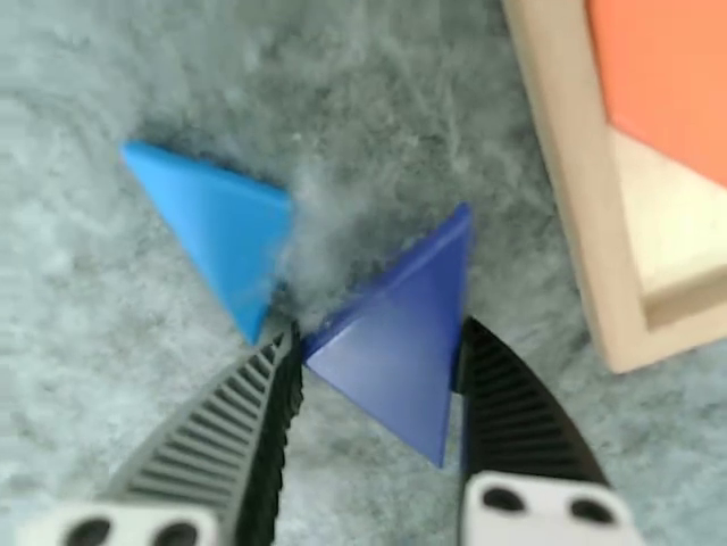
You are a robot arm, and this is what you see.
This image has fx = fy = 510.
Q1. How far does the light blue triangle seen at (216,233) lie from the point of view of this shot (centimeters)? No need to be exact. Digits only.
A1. 10

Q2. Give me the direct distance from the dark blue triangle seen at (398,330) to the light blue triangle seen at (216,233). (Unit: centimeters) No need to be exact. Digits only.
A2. 4

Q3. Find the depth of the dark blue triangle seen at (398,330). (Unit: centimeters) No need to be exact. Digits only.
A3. 11

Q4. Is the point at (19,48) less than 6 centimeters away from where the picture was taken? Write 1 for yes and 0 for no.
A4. 0

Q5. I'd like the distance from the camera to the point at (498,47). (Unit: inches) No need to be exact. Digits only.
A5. 4

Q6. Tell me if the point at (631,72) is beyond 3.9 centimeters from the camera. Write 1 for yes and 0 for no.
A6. 1

